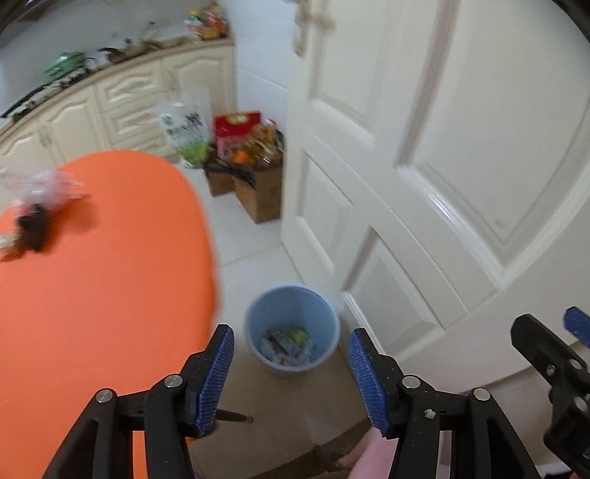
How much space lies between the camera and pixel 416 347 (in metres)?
0.47

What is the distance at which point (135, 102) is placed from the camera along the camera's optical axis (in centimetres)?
106.6

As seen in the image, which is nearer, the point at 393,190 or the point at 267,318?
the point at 393,190

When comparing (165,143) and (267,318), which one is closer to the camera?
(267,318)

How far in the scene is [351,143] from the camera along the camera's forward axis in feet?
1.61

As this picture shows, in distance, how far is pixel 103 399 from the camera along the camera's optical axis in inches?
2.21

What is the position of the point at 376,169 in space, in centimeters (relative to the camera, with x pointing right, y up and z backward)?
(15.1, 13.3, -44.8)

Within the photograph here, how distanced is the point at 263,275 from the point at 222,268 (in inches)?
6.96

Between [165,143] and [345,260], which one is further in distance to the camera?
[165,143]

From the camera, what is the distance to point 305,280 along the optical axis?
983 millimetres

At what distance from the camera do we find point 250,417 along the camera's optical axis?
0.67 metres

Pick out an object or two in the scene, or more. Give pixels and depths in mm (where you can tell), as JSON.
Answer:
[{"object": "dark scrap", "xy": [35, 228]}, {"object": "wrapper", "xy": [6, 241]}, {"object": "crumpled clear plastic bag", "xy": [41, 187]}, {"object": "cream cabinets", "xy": [86, 118]}, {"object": "orange table", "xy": [86, 309], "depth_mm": 160}, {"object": "white panelled door", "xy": [452, 167], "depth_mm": 303}]

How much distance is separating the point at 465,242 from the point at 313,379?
2.255 ft

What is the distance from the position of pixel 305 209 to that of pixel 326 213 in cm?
13.2

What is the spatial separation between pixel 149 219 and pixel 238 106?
4.647 ft

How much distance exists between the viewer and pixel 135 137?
1215mm

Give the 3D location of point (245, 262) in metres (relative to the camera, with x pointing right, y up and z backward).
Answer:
(-0.208, -0.096, -1.059)

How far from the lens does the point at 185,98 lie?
1.18 metres
